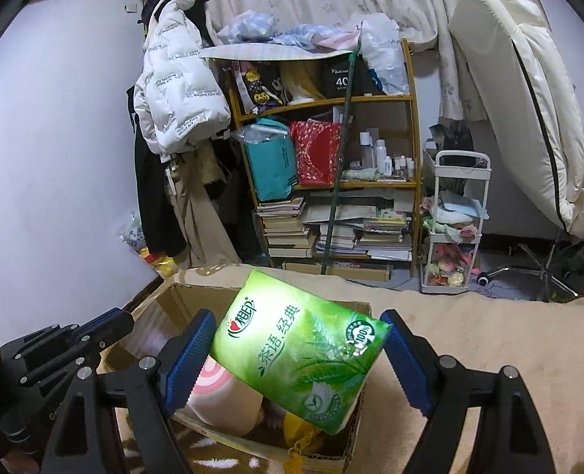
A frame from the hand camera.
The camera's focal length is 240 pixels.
1. What's the straight distance from the point at (250, 315) over to the point at (157, 158)? Measure in inches. Number only.
39.2
2. camera to the point at (100, 337) distance pls
Measure in inches. Number only.
4.8
3. So is the point at (343, 252) further from the camera than 89 inches, would you say?
no
4. farther from camera: the point at (250, 315) than the point at (410, 360)?
yes
5. Compare the point at (376, 277) with the point at (157, 158): which one is closer to the camera?
point at (157, 158)
6. distance from the point at (376, 277) to the point at (410, 360)? Measure in inches. Number only.
39.9
